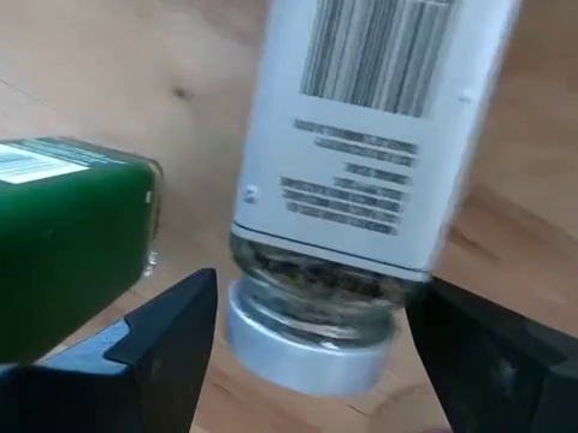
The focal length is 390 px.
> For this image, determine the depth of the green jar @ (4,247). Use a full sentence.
The z-distance from the camera to the green jar @ (4,247) is 6.8 cm.
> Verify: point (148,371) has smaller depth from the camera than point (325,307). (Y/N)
Y
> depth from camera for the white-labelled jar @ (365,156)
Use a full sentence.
The camera sees the white-labelled jar @ (365,156) at a depth of 7.4 cm.
